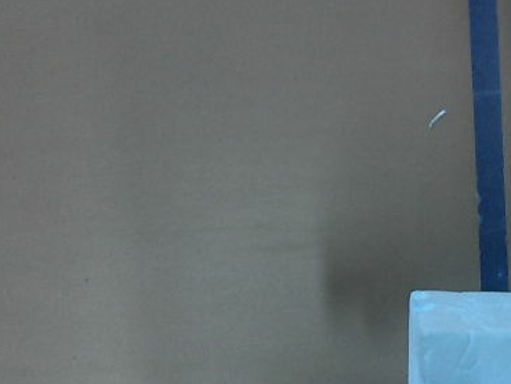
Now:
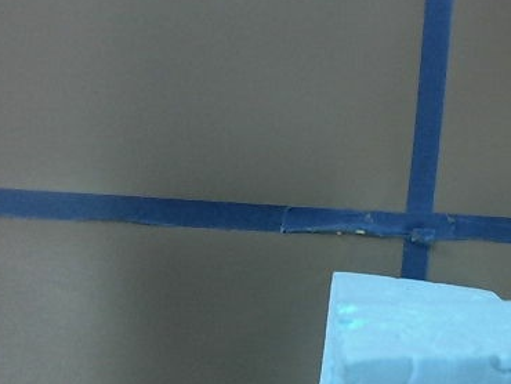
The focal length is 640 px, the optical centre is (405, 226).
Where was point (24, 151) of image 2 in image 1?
out of view
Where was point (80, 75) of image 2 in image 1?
out of view
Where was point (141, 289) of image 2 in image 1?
out of view
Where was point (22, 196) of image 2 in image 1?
out of view
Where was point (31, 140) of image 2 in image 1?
out of view
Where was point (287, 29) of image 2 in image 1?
out of view
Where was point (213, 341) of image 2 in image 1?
out of view
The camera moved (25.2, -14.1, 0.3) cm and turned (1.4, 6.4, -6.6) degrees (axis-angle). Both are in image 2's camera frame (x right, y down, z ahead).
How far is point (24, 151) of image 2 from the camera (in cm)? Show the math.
Match in image 1: out of view, so can't triangulate
Depth ~ 22.3 cm
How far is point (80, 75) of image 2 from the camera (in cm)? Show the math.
Match in image 1: out of view, so can't triangulate
Depth ~ 22.3 cm
